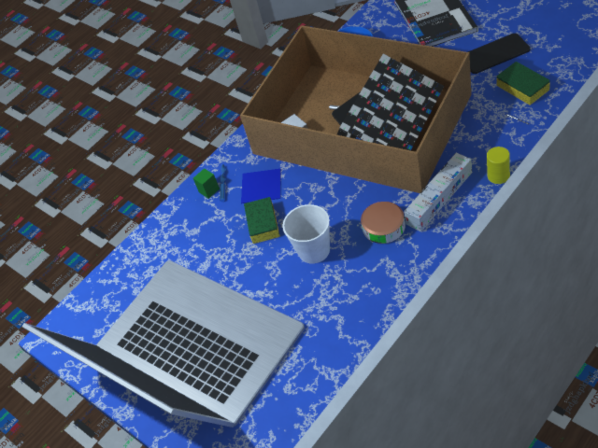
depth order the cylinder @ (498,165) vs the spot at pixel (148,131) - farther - The spot at pixel (148,131).
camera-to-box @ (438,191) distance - 169 cm.
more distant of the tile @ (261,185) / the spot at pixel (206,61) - The spot at pixel (206,61).
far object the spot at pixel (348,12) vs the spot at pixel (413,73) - The spot at pixel (348,12).
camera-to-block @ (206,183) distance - 183 cm.
